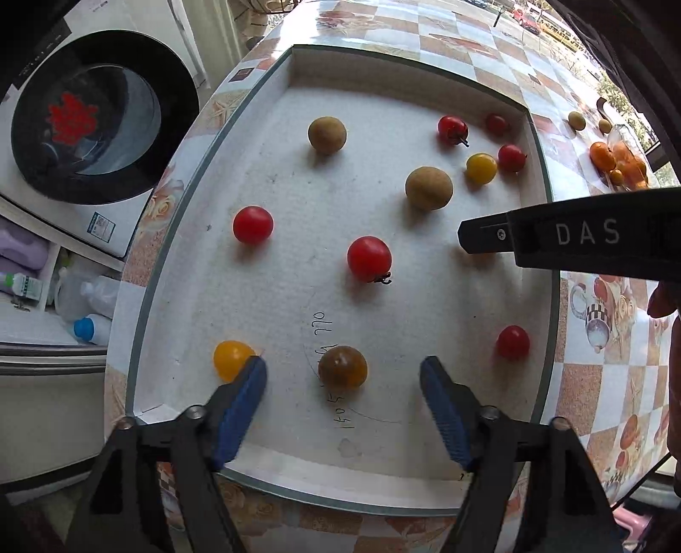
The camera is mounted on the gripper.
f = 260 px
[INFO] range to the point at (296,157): 155 mm
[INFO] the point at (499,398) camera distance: 129 mm
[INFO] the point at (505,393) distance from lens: 130 mm
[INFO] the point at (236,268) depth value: 140 mm
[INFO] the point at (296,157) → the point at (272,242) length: 62 mm
